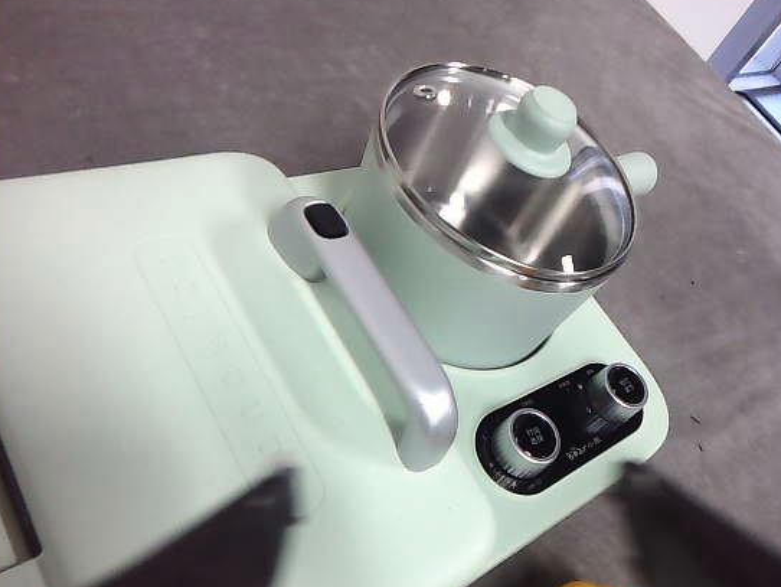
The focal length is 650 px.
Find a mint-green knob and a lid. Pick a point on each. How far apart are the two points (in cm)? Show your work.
Mint-green knob: pixel (532, 133), depth ≈ 32.8 cm
Lid: pixel (494, 162), depth ≈ 33.4 cm
Offset in the image plane ≈ 2.2 cm
Depth offset = 33.4 - 32.8 = 0.6 cm
Total distance = √(offset in the image plane² + depth offset²) = √(2.2² + 0.6²) = 2.3 cm
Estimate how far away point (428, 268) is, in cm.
33.1
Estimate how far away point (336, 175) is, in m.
0.43
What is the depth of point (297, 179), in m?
0.41
